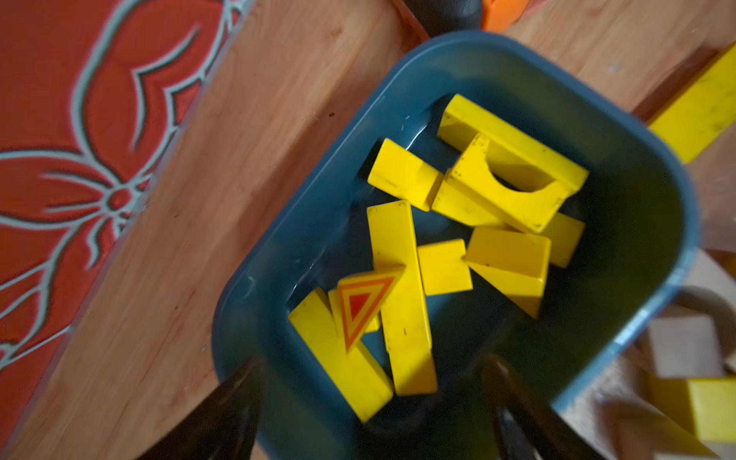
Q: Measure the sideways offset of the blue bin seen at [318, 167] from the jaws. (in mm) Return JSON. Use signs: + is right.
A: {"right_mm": -31}
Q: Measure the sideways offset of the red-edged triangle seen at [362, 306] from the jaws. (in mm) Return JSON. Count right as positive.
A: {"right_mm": -5}
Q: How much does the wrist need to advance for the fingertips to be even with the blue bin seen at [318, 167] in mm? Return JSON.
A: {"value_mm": 84}
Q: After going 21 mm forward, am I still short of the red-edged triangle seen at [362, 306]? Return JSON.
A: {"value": true}
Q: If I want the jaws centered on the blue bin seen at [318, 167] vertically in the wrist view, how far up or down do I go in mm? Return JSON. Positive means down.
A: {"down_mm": -48}
